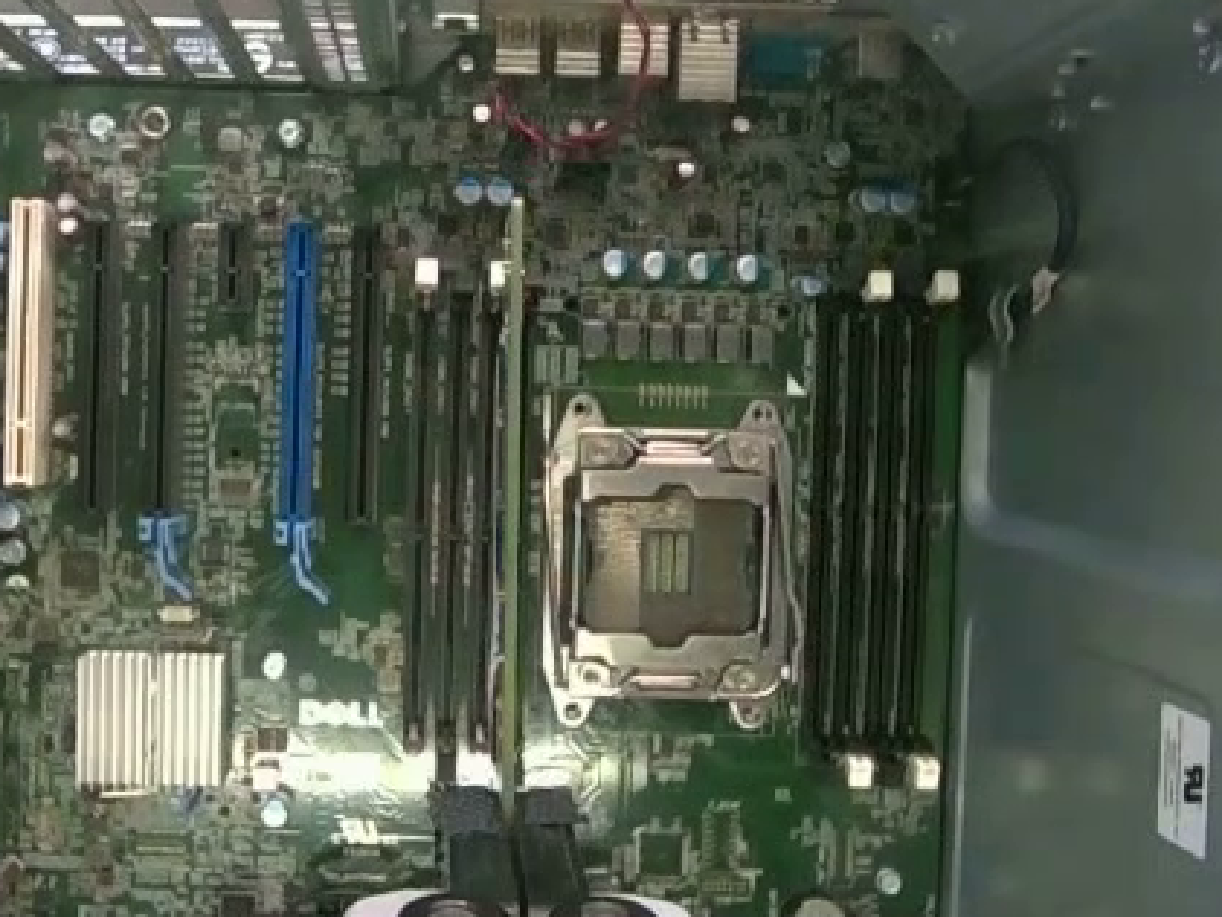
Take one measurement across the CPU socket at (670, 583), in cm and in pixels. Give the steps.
Real size: about 8.4 cm
Opposite edges: (670, 428), (670, 697)
Size in pixels = 697 - 428 = 269 px
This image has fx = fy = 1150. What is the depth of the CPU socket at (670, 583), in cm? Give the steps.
Depth = focal length * real size / size in pixels = 1150 * 8.4 / 269 = 35.9 cm
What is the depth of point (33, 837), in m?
0.356
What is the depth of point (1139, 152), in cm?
26.8
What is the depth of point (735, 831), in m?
0.360
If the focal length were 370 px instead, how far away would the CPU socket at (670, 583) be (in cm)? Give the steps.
Depth = focal length * real size / size in pixels = 370 * 8.4 / 269 = 11.6 cm
